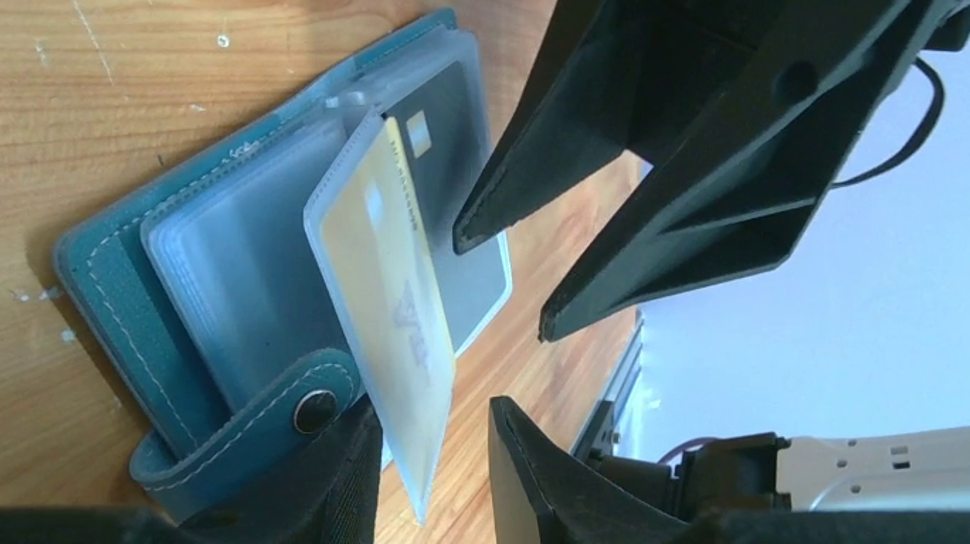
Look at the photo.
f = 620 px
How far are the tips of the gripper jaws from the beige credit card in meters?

About 0.045m.

